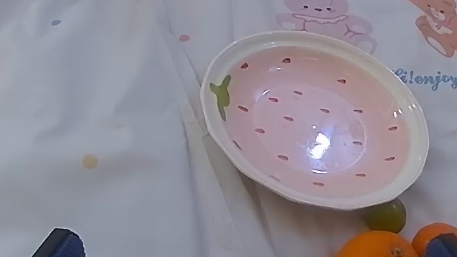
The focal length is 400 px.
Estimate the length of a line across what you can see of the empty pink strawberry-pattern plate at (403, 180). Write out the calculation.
Real size ≈ 19.5 cm
Edge pixels: (202, 83), (426, 158)
Size in the image = sqrt((426 - 202)^2 + (158 - 83)^2) = 236 px
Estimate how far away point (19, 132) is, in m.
0.266
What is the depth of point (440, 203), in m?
0.305
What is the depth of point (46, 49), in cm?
32.8
